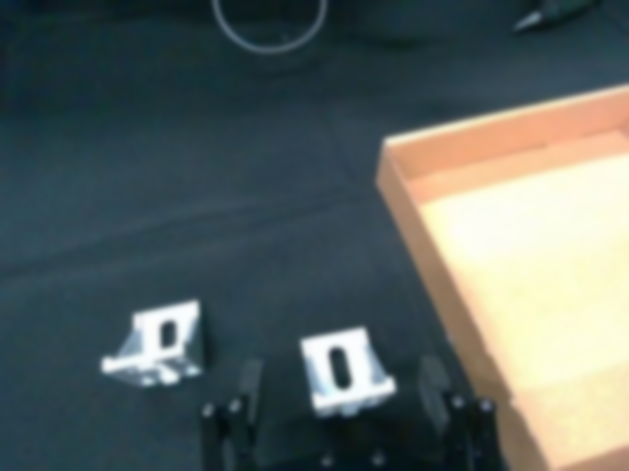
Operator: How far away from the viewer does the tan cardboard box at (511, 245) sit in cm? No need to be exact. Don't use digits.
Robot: twenty-four centimetres
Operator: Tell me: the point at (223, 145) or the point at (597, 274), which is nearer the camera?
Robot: the point at (597, 274)
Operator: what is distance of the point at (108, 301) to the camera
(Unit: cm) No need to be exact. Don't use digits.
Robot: twenty-two centimetres
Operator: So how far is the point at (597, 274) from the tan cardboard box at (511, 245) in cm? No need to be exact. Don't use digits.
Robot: five centimetres
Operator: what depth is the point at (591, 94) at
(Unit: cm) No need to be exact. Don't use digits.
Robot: twenty-five centimetres
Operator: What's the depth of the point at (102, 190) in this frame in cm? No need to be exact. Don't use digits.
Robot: twenty-six centimetres
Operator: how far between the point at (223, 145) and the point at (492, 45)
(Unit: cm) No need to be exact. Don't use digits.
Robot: twenty-six centimetres
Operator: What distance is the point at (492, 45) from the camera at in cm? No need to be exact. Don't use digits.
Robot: thirty-five centimetres
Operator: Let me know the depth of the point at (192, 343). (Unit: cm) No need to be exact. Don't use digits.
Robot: nineteen centimetres
